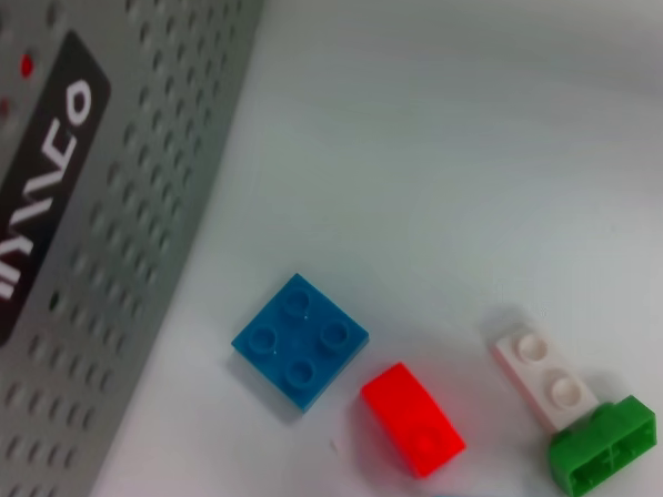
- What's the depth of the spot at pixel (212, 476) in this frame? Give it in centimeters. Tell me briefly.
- The depth of the spot at pixel (212, 476) is 20.5 cm.
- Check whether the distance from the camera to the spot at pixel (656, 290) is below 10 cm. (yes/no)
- No.
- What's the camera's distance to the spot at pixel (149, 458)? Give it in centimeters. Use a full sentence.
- The estimated depth of the spot at pixel (149, 458) from the camera is 20.7 cm.
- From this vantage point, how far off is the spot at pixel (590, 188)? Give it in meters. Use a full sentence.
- The spot at pixel (590, 188) lies at roughly 0.233 m from the camera.
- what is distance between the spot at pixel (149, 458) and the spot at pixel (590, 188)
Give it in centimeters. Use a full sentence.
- The straight-line distance between the spot at pixel (149, 458) and the spot at pixel (590, 188) is 16.9 cm.
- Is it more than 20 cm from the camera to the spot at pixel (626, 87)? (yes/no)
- Yes.
